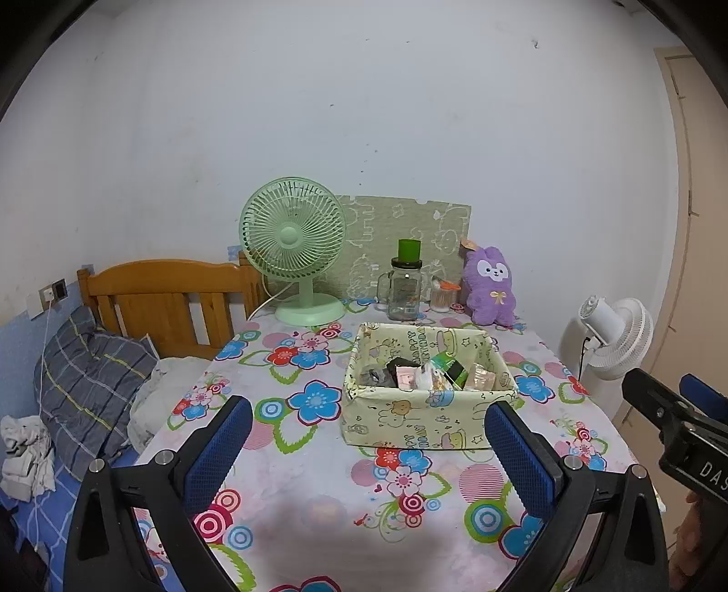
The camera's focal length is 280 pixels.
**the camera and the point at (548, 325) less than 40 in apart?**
yes

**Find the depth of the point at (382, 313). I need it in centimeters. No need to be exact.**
approx. 69 cm

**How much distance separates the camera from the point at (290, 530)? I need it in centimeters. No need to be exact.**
approx. 21 cm

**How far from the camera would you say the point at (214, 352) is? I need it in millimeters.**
approx. 831 mm

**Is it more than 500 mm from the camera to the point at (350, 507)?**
no

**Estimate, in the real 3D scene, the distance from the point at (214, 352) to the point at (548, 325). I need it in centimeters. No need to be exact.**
approx. 113 cm

